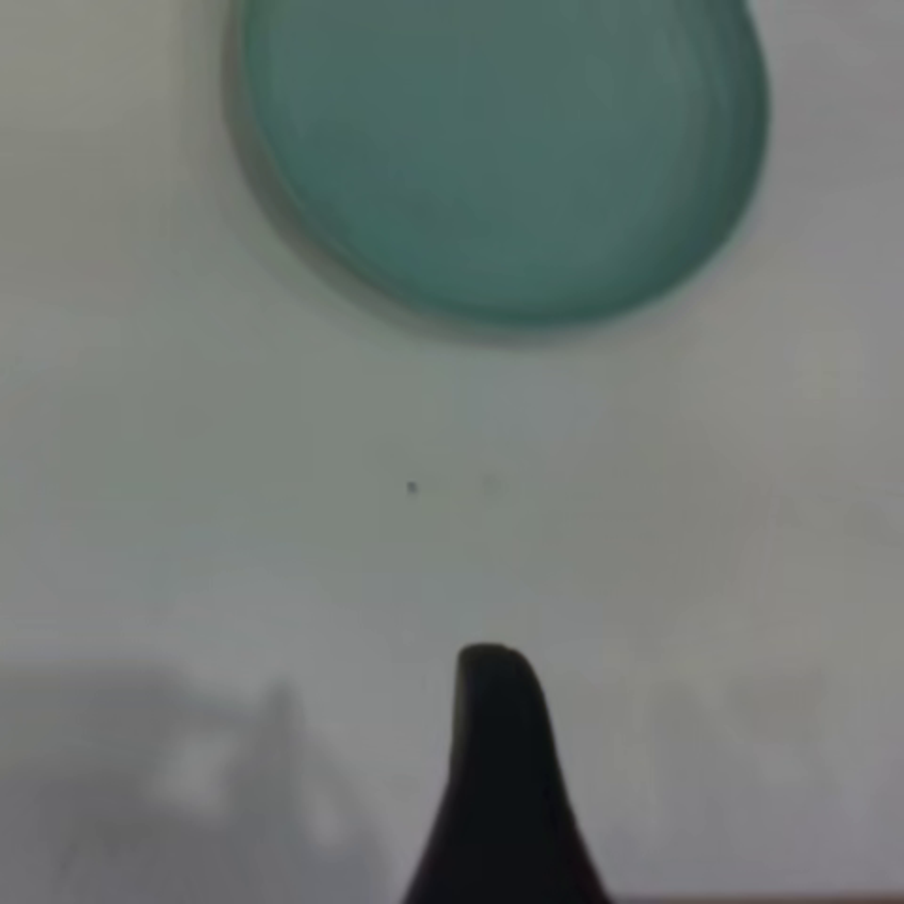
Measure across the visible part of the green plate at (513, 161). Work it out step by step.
True size ≈ 18.1 cm
Opposite edges: (274, 162), (761, 162)
Apparent size = 761 - 274 = 487 px
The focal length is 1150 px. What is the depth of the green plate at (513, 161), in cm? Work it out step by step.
Distance = focal length * true size / apparent size = 1150 * 18.1 / 487 = 42.7 cm
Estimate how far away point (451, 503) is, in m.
0.401
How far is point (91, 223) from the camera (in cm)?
39.7
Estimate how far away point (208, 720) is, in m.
0.374
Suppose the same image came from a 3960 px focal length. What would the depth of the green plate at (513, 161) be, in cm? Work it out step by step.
Distance = focal length * true size / apparent size = 3960 * 18.1 / 487 = 147.2 cm
